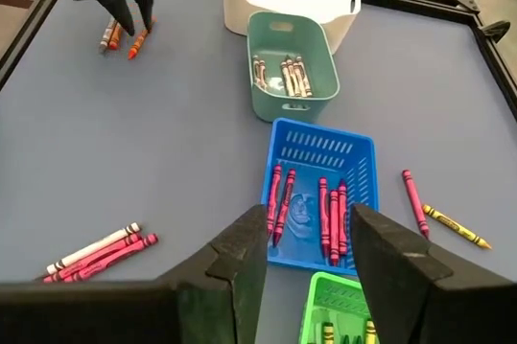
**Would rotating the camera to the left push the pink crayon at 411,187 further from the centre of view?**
yes

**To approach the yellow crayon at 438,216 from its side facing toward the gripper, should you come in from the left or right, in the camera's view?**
left

